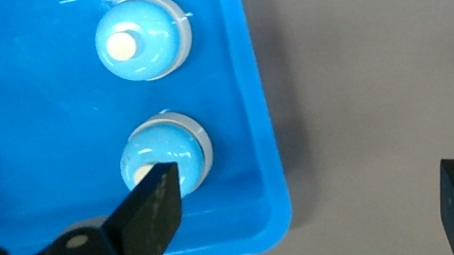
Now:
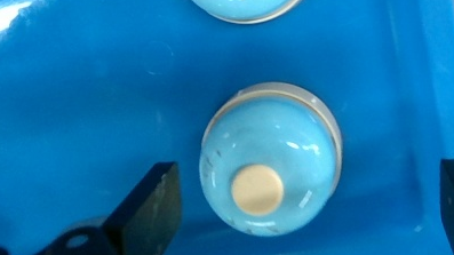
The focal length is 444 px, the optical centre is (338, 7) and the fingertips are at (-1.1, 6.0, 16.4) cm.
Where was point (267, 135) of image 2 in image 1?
[157, 147]
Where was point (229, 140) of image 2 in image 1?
[136, 150]
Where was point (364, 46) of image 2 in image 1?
[221, 87]
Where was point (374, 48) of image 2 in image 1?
[227, 89]
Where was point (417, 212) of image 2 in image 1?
[260, 189]
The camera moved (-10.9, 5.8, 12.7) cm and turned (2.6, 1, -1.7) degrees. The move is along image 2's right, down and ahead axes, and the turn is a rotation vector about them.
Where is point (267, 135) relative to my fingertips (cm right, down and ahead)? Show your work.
In image 1: (157, 147)
Lens distortion: small
Without the rotation = (157, 147) rotated by (-2.6, -1, 1.7) degrees = (141, 165)
Disparity in x = 141 − 267 = -126 px
Pixels from centre = 141 − 338 = -197 px
Depth = (focal length × move right − pixels from centre × move ahead) / disparity = (444 × (-10.9) − (-197) × 12.7) / (-126) = (-4839.6 − (-2501.9)) / (-126) = -2337.7 / (-126) = 18.6 cm
Right of the camera = (x − centre x) × depth / focal length = (267 − 338) × 18.6 / 444 = -3.0 cm
Down from the camera = (y − centre y) × depth / focal length = (135 − 7) × 18.6 / 444 = 5.4 cm
From the fingertips = (right, down, depth) − fingertips = (-3.0, 5.4, 18.6) − (-1.1, 6.0, 16.4) = (-1.9, -0.6, 2.2) cm
Would closing now pinch that exact spot? no
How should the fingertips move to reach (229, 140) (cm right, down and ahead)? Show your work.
In image 1: (136, 150)
Lens distortion: small
Without the rotation = (136, 150) rotated by (-2.6, -1, 1.7) degrees = (119, 168)
Disparity in x = 119 − 229 = -110 px
Pixels from centre = 119 − 338 = -219 px
Depth = (focal length × move right − pixels from centre × move ahead) / disparity = (444 × (-10.9) − (-219) × 12.7) / (-110) = (-4839.6 − (-2781.3)) / (-110) = -2058.3 / (-110) = 18.7 cm
Right of the camera = (x − centre x) × depth / focal length = (229 − 338) × 18.7 / 444 = -4.6 cm
Down from the camera = (y − centre y) × depth / focal length = (140 − 7) × 18.7 / 444 = 5.6 cm
From the fingertips = (right, down, depth) − fingertips = (-4.6, 5.6, 18.7) − (-1.1, 6.0, 16.4) = (-3.5, -0.4, 2.3) cm
Would closing now pinch that exact spot? no
